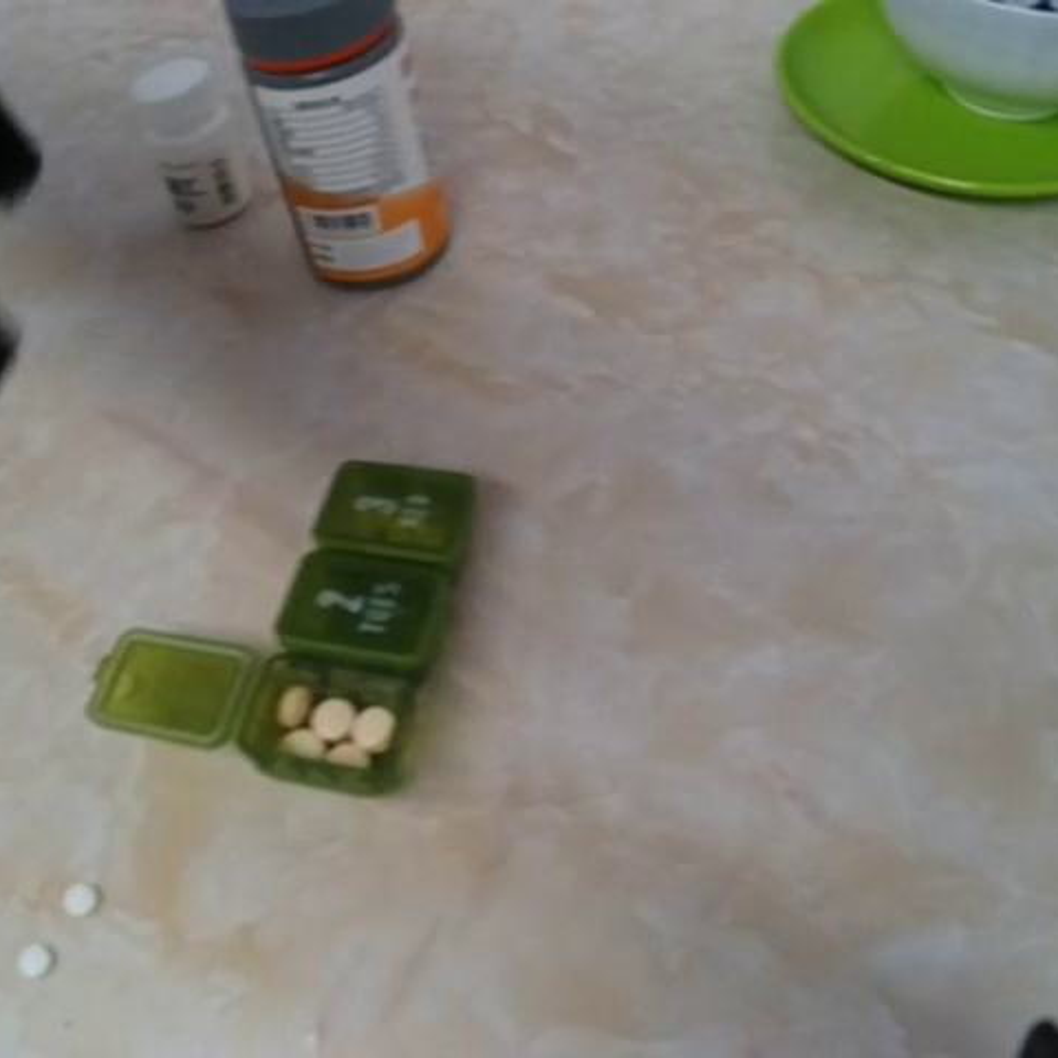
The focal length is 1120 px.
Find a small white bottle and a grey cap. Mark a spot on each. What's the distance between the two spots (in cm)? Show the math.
Small white bottle: at (190, 131), depth: about 39.1 cm
Grey cap: at (258, 31), depth: about 30.7 cm
Offset in the image plane: about 4.3 cm
Depth offset = 39.1 - 30.7 = 8.4 cm
Straight-line distance = sqrt(offset in the image plane^2 + depth offset^2) = sqrt(4.3^2 + 8.4^2) = 9.4 cm
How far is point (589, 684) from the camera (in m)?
0.29
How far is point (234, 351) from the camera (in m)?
0.38
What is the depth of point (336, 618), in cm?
27.8
